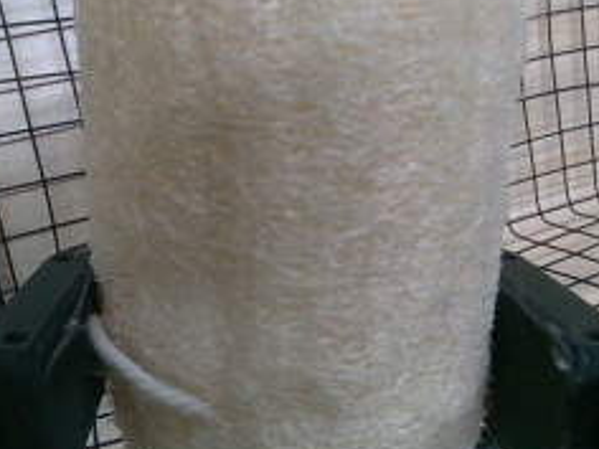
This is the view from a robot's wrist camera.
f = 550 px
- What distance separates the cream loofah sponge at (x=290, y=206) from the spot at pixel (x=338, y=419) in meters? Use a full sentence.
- A string stretched from the cream loofah sponge at (x=290, y=206) to the spot at pixel (x=338, y=419) would measure 0.027 m.
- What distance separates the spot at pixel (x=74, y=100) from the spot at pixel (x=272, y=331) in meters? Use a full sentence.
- A string stretched from the spot at pixel (x=74, y=100) to the spot at pixel (x=272, y=331) would measure 0.105 m.
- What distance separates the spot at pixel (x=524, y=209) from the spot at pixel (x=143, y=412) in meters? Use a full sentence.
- A string stretched from the spot at pixel (x=524, y=209) to the spot at pixel (x=143, y=412) would measure 0.167 m.
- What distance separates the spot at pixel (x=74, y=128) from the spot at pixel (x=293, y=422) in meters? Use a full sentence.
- A string stretched from the spot at pixel (x=74, y=128) to the spot at pixel (x=293, y=422) would measure 0.107 m.
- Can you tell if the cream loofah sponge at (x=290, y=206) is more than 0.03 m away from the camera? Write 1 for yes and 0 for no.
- 1
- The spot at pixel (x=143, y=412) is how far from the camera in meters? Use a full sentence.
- The spot at pixel (x=143, y=412) has a depth from the camera of 0.070 m.
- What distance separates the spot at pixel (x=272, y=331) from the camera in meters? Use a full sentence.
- From where the picture was taken, the spot at pixel (x=272, y=331) is about 0.063 m away.
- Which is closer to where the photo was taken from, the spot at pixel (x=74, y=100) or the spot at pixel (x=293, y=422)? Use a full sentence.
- Of the spot at pixel (x=74, y=100) and the spot at pixel (x=293, y=422), the shallower in depth is the spot at pixel (x=293, y=422).
